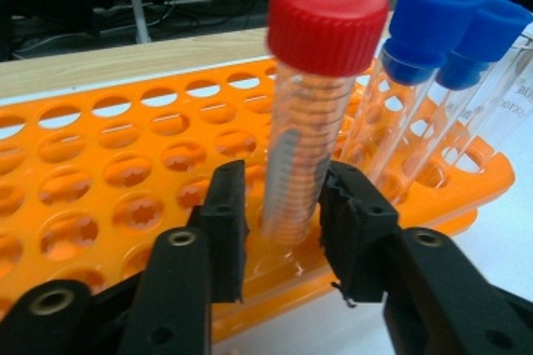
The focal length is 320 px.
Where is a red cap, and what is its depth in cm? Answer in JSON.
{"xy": [323, 31], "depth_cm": 4.6}
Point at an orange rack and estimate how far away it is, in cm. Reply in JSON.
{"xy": [77, 170], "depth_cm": 12.5}
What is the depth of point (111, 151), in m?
0.13
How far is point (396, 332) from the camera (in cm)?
6.7
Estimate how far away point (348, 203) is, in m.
0.08
